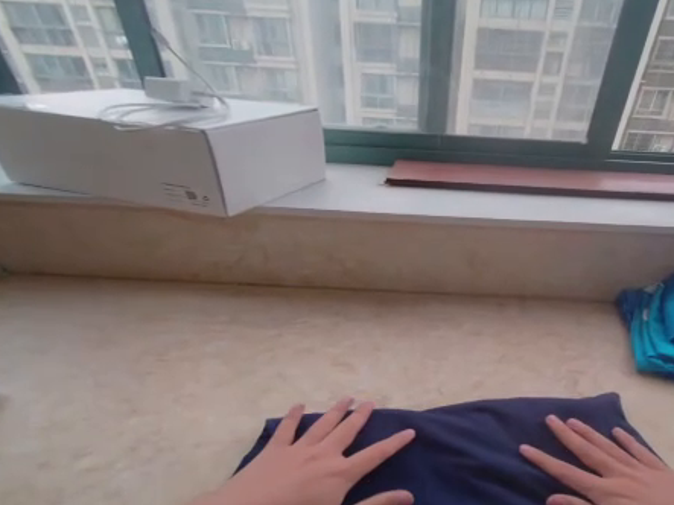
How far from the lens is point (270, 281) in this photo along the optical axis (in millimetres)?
770

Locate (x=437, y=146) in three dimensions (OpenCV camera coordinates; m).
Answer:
(0.168, -0.233, 0.814)

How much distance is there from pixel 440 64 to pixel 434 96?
2.56 inches

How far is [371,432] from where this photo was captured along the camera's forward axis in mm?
398

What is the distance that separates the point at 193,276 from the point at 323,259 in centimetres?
21.4

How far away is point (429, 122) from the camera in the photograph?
84.7 cm

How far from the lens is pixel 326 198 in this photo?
0.705 meters

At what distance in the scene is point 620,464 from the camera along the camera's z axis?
1.110ft

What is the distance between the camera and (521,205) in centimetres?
65.7

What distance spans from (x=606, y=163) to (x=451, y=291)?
16.53 inches

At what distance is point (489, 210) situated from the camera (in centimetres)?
64.4

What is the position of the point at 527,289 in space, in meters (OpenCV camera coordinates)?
(0.278, 0.070, 0.668)

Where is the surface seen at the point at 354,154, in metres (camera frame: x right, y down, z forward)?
(0.033, -0.206, 0.812)

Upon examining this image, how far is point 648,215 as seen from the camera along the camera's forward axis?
59.8cm

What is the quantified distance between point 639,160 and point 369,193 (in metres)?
0.497

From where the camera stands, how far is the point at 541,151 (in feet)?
2.587
